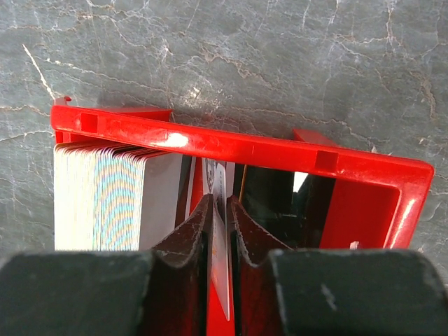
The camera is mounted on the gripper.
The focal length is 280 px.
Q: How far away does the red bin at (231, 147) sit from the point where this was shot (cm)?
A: 9.6 cm
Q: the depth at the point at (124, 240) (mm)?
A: 142 mm
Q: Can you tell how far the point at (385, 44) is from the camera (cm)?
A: 15.1 cm
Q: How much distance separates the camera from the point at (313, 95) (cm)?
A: 16.4 cm
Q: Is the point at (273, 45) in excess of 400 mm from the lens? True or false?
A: false
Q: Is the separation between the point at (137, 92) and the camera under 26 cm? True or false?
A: true
